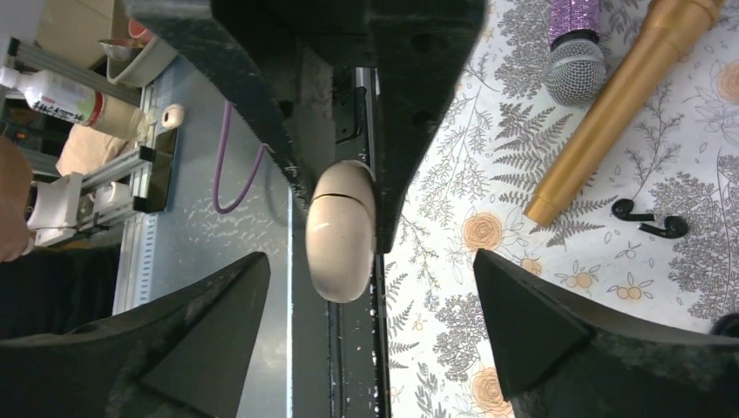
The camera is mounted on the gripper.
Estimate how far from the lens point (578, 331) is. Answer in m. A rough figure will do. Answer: 0.07 m
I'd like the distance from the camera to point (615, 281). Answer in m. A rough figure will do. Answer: 0.31 m
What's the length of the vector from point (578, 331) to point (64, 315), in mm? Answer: 1089 mm
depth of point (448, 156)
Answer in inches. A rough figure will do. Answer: 16 in
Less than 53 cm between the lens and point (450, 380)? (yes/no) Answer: yes
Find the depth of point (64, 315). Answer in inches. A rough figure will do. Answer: 33 in
